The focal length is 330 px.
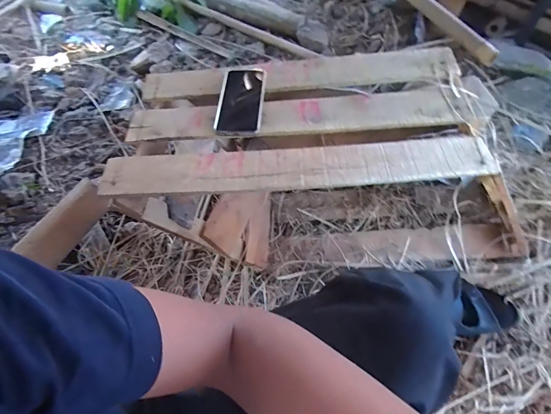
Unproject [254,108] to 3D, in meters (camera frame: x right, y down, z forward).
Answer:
(-0.037, -0.171, 0.568)

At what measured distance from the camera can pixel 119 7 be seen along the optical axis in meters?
1.282

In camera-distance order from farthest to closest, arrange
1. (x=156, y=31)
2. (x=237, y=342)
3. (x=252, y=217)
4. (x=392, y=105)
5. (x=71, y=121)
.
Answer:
(x=156, y=31) > (x=71, y=121) > (x=252, y=217) > (x=392, y=105) > (x=237, y=342)

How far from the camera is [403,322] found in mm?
268

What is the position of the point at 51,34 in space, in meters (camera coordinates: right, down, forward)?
(-0.833, -0.641, 1.208)

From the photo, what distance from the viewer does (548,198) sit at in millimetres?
744

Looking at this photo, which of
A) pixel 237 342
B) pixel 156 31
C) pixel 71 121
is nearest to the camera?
pixel 237 342

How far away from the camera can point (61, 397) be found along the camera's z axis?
0.170 metres

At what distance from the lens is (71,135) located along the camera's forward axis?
3.091ft

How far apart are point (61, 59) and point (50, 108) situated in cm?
24.2

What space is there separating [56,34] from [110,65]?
25.7cm

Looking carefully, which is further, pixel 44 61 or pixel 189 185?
pixel 44 61

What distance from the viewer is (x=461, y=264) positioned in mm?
719

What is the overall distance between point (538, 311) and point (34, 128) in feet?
4.449

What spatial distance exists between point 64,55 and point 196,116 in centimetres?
89.0

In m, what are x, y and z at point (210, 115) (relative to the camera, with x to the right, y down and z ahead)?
(-0.117, -0.165, 0.584)

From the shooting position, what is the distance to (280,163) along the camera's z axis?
0.516 metres

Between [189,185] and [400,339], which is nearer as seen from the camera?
[400,339]

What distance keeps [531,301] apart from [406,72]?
52.8 centimetres

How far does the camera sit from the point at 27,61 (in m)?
1.137

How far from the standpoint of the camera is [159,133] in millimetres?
571

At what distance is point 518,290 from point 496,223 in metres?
0.156

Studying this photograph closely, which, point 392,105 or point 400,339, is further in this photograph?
point 392,105
